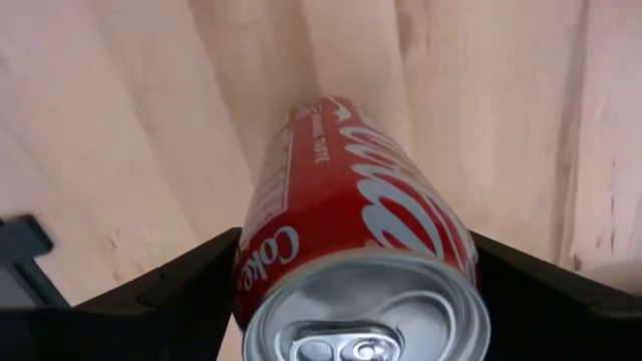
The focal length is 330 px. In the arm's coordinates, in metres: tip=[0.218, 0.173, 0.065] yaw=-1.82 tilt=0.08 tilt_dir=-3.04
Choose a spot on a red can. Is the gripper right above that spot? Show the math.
Red can: pixel (357, 271)
Spot straight below the gripper: (351, 237)
Offset right in the image: about -0.004 m
Offset up in the image: about 0.019 m (as if seen from straight overhead; perspective puts the point's pixel below the landing spot)
Image right, in the arm's axes = (cos(yaw), sin(yaw)) = (cos(-1.82), sin(-1.82)) = (-0.247, -0.969)
Image up, in the arm's axes = (-sin(yaw), cos(yaw)) = (0.969, -0.247)
Move = offset right * image right + offset up * image up = -0.004 * (-0.247, -0.969) + 0.019 * (0.969, -0.247) = (0.019, -0.001) m
New position = tip + move = (0.218, 0.173) + (0.019, -0.001) = (0.237, 0.172) m
Distance to move = sqrt(0.019^2 + (-0.001)^2) = 0.019 m
Lined up (within 0.02 m)? 0.019 < 0.02, so yes
